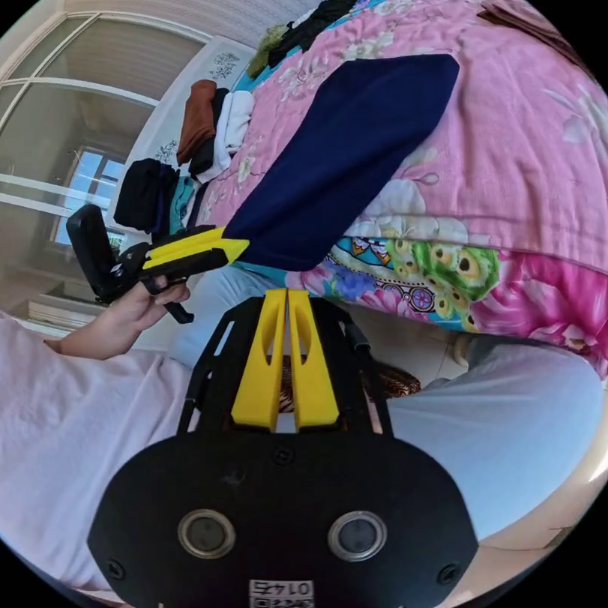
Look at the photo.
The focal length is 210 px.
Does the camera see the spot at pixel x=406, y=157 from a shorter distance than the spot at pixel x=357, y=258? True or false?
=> True
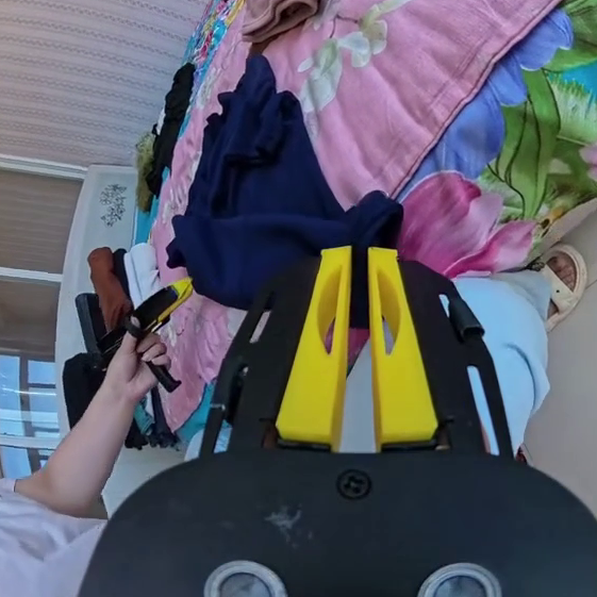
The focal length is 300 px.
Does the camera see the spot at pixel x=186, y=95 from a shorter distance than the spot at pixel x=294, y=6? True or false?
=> False
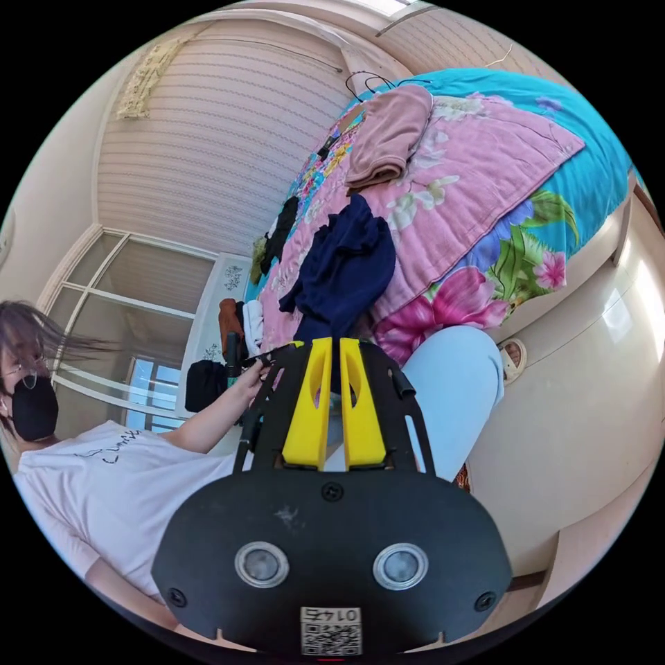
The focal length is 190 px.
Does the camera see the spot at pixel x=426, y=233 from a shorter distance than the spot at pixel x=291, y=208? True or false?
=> True
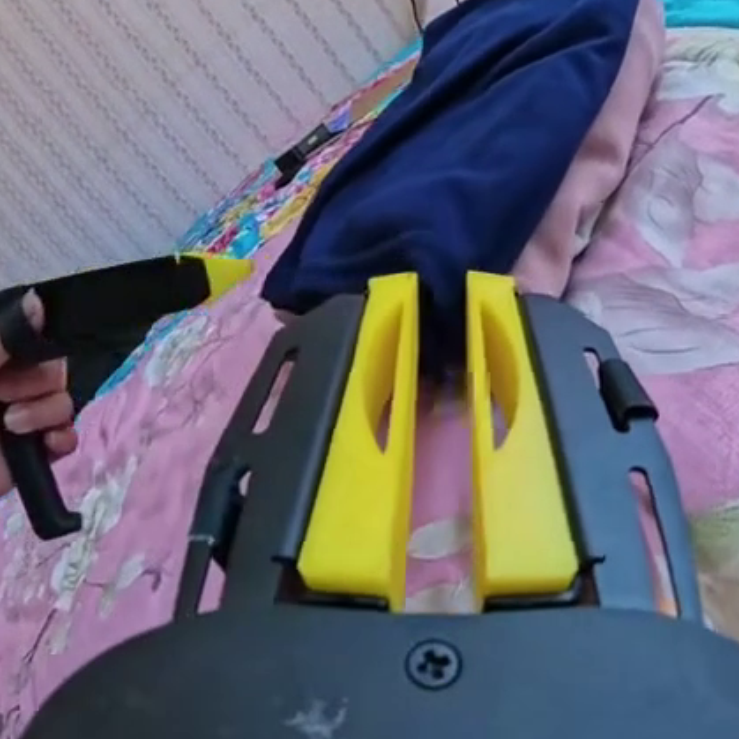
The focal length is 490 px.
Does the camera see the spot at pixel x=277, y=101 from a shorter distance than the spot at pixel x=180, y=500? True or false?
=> False
